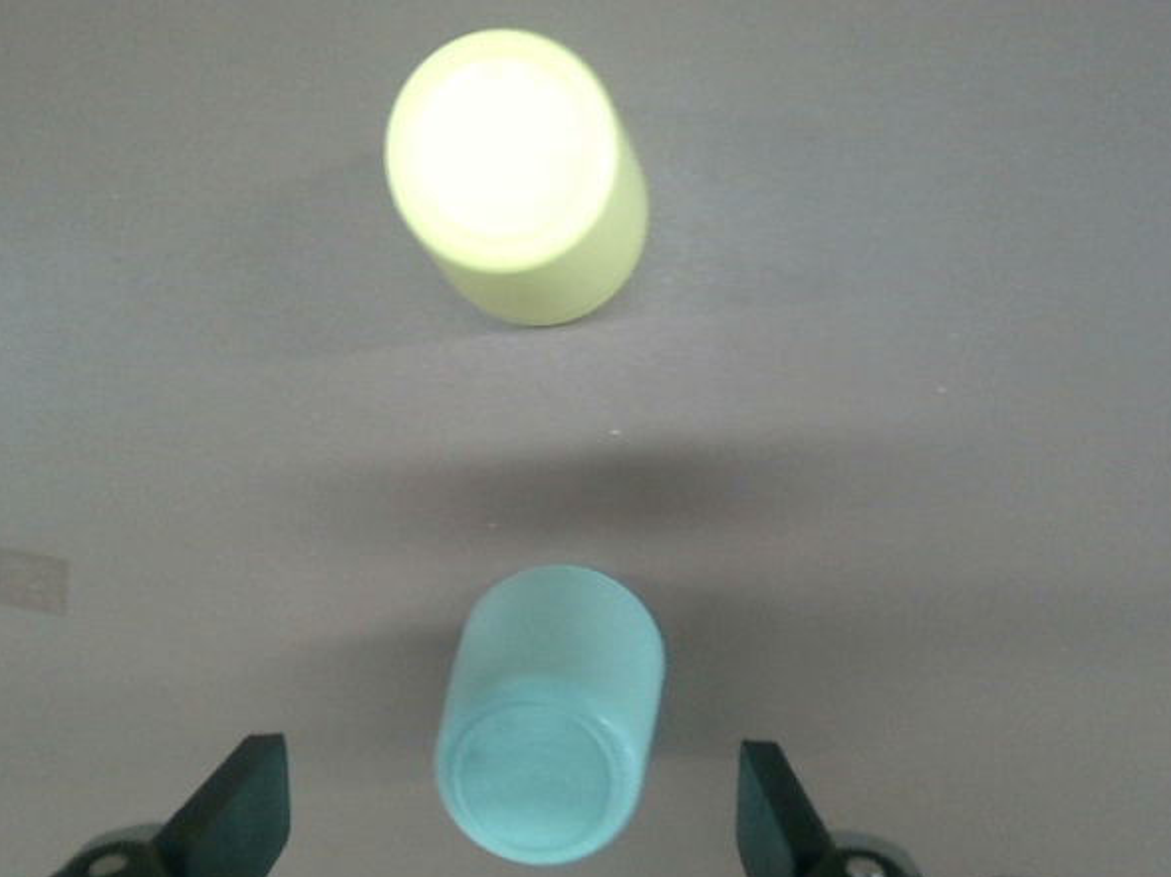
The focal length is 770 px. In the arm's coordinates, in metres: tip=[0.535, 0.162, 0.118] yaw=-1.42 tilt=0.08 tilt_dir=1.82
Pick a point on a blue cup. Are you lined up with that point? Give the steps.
Blue cup: pixel (550, 713)
Going straight down, the gripper lands at: (538, 692)
Gap right in the image: about 0.003 m
Gap up in the image: about -0.006 m
Image right, in the arm's axes = (cos(yaw), sin(yaw)) = (cos(-1.42), sin(-1.42)) = (0.150, -0.989)
Image up, in the arm's axes = (-sin(yaw), cos(yaw)) = (0.989, 0.150)
Move = gap right * image right + gap up * image up = 0.003 * (0.150, -0.989) + (-0.006) * (0.989, 0.150) = (-0.005, -0.004) m
New position = tip + move = (0.535, 0.162) + (-0.005, -0.004) = (0.530, 0.158) m
Length of the move = sqrt((-0.005)^2 + (-0.004)^2) = 0.006 m
Lined up (within 0.02 m)? 0.006 < 0.02, so yes
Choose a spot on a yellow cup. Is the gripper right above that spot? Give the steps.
Yellow cup: pixel (511, 159)
Going straight down, the gripper lands at: (538, 692)
Gap right in the image: about -0.004 m
Gap up in the image: about 0.132 m
Image right, in the arm's axes = (cos(yaw), sin(yaw)) = (cos(-1.42), sin(-1.42)) = (0.150, -0.989)
Image up, in the arm's axes = (-sin(yaw), cos(yaw)) = (0.989, 0.150)
Move = gap right * image right + gap up * image up = -0.004 * (0.150, -0.989) + 0.132 * (0.989, 0.150) = (0.130, 0.024) m
New position = tip + move = (0.535, 0.162) + (0.130, 0.024) = (0.665, 0.186) m
Length of the move = sqrt(0.130^2 + 0.024^2) = 0.132 m
Lined up (within 0.02 m)? 0.132 >= 0.02, so no
